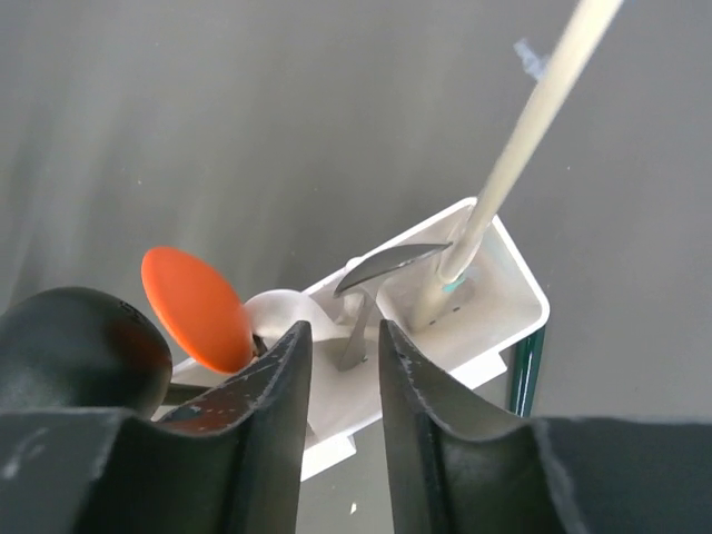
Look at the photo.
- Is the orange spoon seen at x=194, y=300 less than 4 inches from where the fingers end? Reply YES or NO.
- YES
